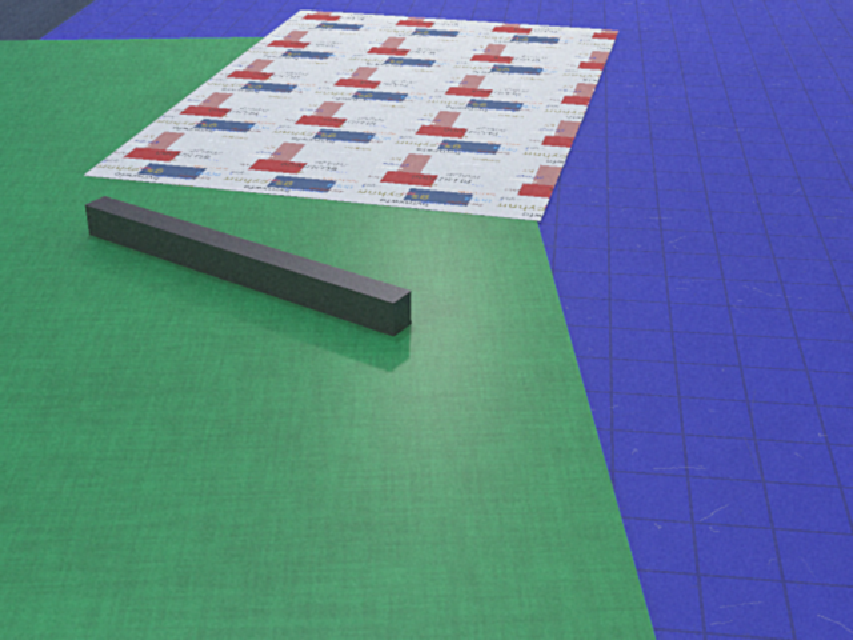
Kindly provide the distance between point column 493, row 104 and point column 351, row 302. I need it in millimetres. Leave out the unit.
243
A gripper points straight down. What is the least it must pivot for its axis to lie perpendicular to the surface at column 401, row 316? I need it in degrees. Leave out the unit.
90
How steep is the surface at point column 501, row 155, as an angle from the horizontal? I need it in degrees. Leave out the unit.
0
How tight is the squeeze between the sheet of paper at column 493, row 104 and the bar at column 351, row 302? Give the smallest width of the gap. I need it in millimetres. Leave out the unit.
48
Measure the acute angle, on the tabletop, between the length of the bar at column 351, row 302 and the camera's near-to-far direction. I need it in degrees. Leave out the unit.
56
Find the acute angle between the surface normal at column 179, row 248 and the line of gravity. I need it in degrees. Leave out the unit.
90
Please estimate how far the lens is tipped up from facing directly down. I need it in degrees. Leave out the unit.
61
